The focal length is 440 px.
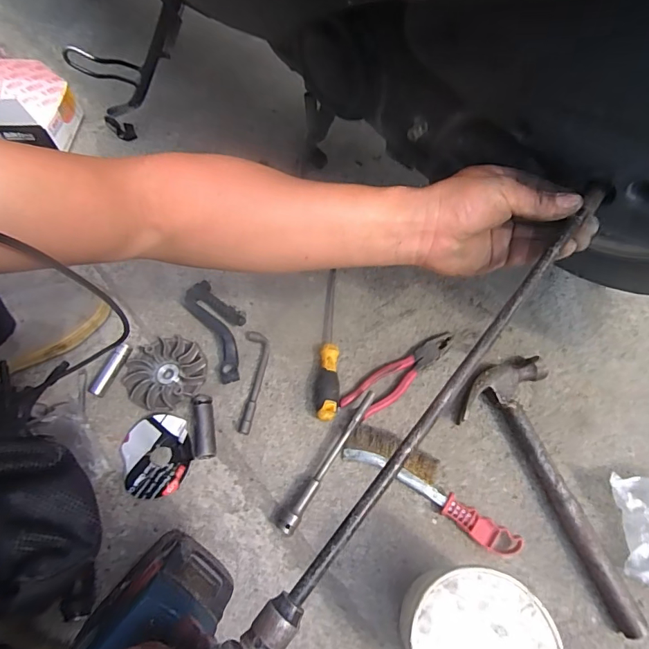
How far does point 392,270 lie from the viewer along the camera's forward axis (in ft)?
2.295

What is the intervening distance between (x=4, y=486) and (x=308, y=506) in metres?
0.311

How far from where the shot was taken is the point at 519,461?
1.866ft

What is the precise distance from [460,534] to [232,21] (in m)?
0.636

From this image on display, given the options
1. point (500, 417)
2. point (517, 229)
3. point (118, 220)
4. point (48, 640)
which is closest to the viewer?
point (118, 220)

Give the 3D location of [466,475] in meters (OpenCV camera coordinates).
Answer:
(0.179, 0.190, 0.559)

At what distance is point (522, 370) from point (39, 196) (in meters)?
0.563

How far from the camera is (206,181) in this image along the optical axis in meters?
0.338

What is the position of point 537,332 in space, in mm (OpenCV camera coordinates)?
(311, 12, 648)

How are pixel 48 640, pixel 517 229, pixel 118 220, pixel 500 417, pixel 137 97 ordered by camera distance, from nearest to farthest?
pixel 118 220 → pixel 517 229 → pixel 48 640 → pixel 500 417 → pixel 137 97

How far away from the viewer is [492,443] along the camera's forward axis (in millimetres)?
579

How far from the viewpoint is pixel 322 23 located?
17.95 inches

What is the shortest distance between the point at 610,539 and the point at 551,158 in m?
0.446

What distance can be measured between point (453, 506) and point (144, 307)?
49.6 centimetres

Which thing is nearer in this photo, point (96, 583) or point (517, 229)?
point (517, 229)

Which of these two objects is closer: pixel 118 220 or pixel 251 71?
pixel 118 220

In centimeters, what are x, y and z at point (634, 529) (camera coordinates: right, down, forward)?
(35.5, 23.5, 50.9)

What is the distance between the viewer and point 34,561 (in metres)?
0.362

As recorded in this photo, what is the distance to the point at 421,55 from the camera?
394mm

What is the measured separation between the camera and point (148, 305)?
25.73 inches

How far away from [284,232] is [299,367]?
0.303 meters

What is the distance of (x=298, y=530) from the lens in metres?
0.527

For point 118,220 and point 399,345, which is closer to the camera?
point 118,220
